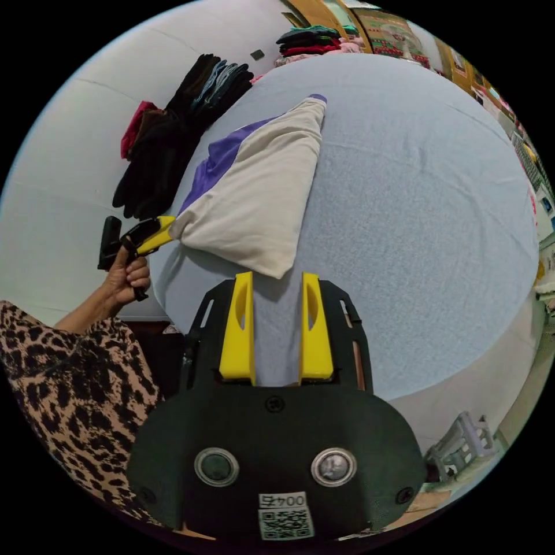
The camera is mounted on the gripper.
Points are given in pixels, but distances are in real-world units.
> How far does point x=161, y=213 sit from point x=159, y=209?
2.3 cm
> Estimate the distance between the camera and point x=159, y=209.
61.9 cm
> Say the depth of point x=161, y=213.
63.9 cm
